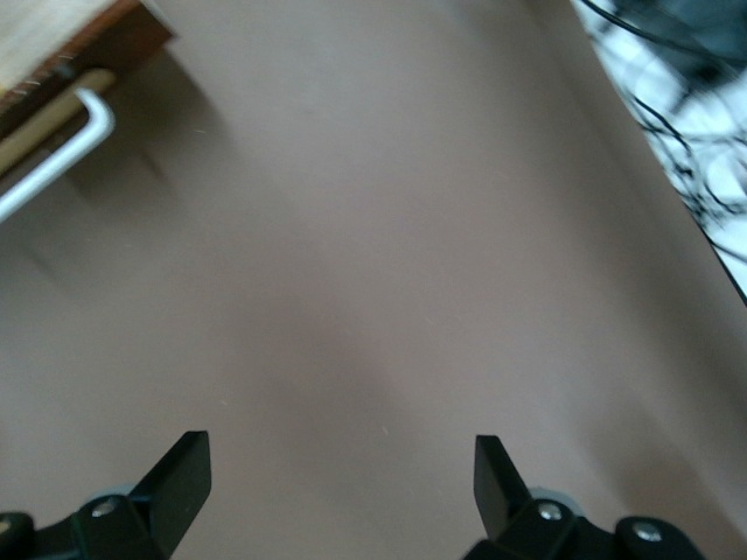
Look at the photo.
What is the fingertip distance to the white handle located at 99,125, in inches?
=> 13.2 inches.
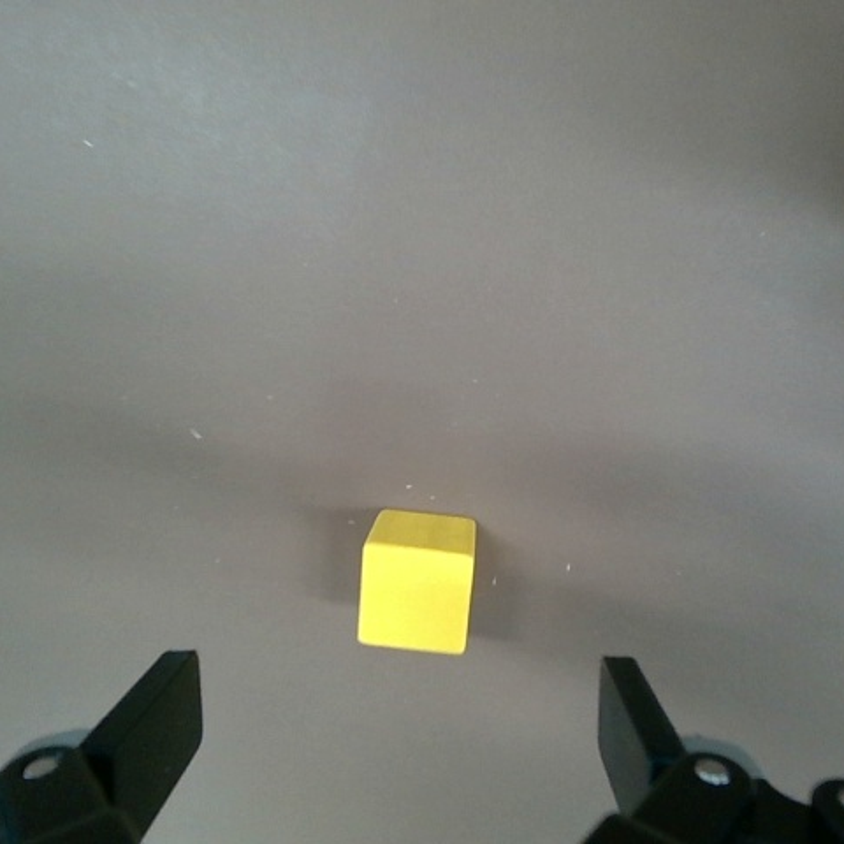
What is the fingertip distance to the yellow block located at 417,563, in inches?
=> 5.3 inches.
